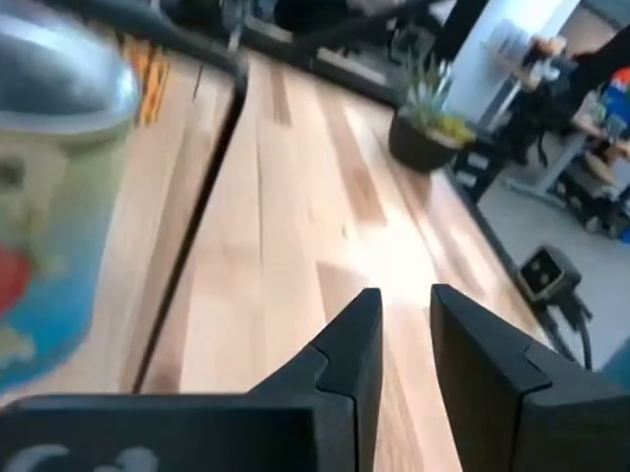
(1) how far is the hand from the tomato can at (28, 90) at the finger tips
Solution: It measures 10.8 centimeters.
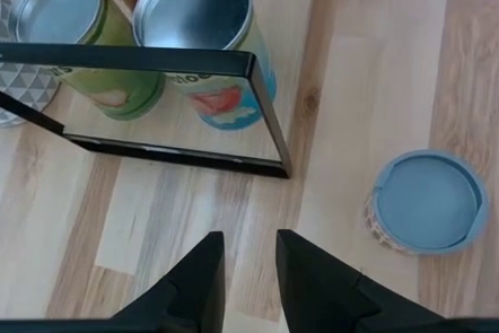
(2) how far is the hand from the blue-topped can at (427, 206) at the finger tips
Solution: It measures 17.2 centimeters.
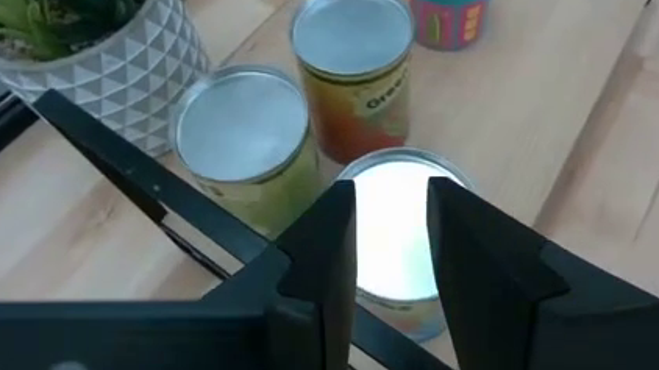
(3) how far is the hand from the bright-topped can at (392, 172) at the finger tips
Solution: It measures 12.0 centimeters.
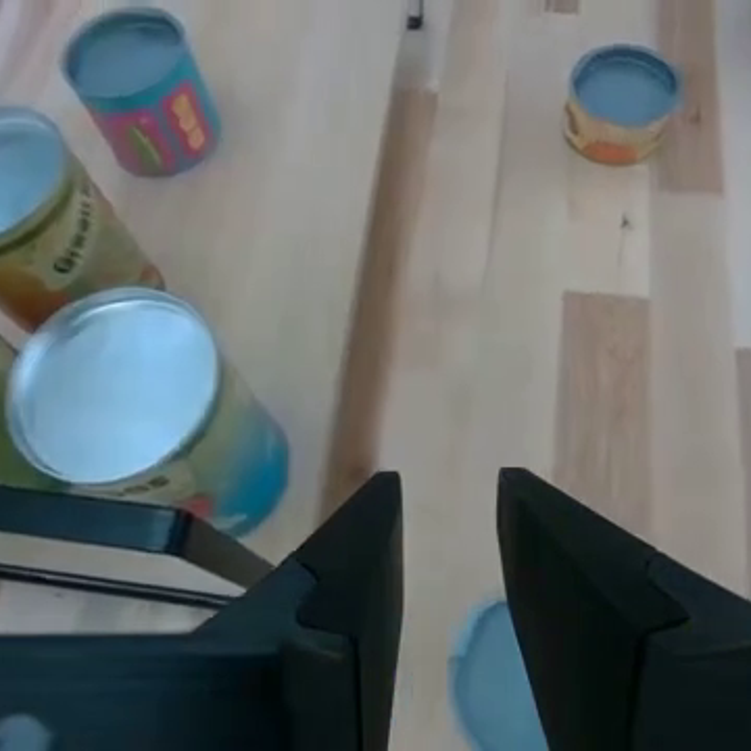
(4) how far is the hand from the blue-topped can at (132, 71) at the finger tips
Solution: It measures 32.6 centimeters.
